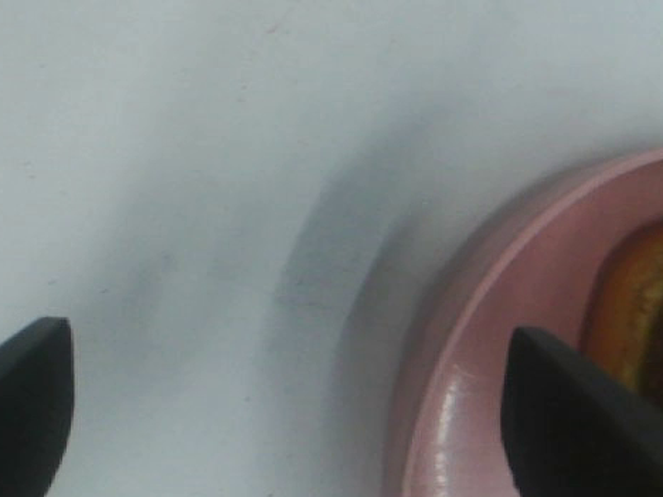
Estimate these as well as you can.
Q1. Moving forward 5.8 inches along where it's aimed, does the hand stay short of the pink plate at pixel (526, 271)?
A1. No

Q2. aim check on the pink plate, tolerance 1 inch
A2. No

